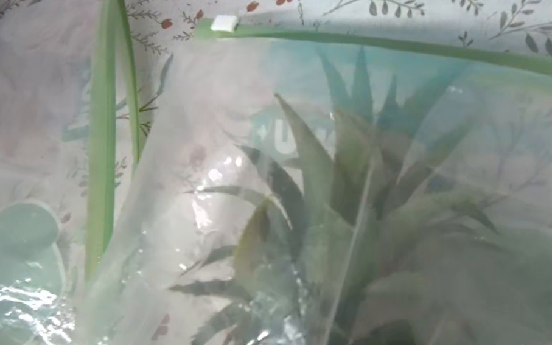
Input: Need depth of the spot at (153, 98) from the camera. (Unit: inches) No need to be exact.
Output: Around 12 inches.
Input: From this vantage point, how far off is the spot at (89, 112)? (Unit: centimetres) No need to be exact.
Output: The depth is 33 centimetres.
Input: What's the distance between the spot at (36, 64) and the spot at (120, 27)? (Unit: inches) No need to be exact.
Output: Estimated: 3 inches.
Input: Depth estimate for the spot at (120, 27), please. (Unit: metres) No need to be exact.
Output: The spot at (120, 27) sits about 0.35 metres away.
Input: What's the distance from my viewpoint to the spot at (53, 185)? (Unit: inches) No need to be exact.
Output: 13 inches or so.
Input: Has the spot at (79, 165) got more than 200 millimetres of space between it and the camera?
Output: yes
